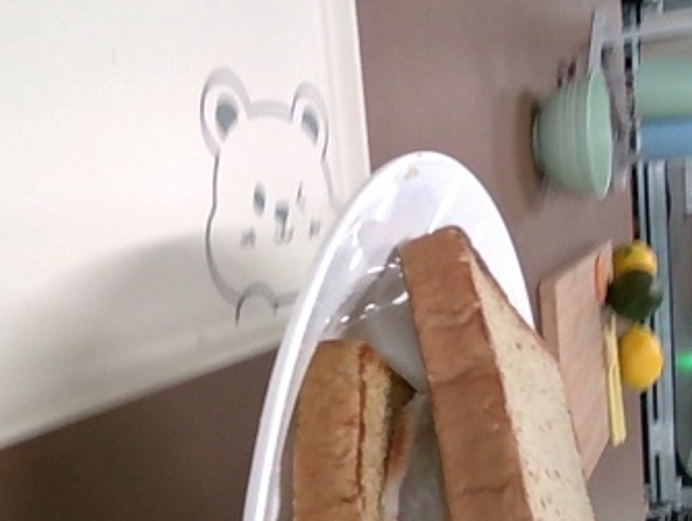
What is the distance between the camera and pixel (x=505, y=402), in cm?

19.0 centimetres

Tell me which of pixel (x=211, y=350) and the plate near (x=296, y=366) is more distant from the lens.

pixel (x=211, y=350)

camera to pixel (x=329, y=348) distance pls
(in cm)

19.7 centimetres

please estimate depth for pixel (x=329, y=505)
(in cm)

18.1 centimetres

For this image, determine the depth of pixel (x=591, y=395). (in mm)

930 millimetres

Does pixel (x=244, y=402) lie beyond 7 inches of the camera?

yes

